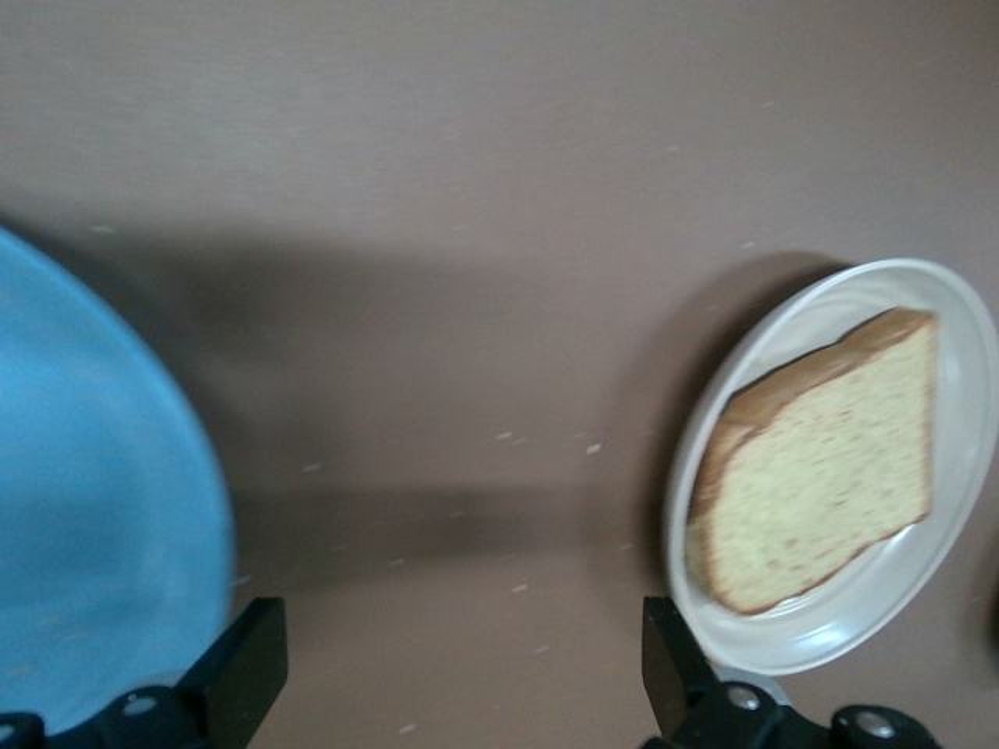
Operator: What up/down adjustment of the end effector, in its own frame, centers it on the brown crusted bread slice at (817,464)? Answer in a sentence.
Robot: In the end effector frame, the vertical misalignment between the approach axis and the brown crusted bread slice at (817,464) is 1.8 cm up.
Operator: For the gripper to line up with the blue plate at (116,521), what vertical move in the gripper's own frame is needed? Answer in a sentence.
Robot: The end-effector-frame vertical offset from the gripper line to the blue plate at (116,521) comes out to 2.3 cm up.
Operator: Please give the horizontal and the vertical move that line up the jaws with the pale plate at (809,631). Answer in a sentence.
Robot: To line the gripper up with the pale plate at (809,631), it should move 16.3 cm right and 7.5 cm down.
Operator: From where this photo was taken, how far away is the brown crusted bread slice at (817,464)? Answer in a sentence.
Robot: The brown crusted bread slice at (817,464) sits 25.8 cm from the camera.
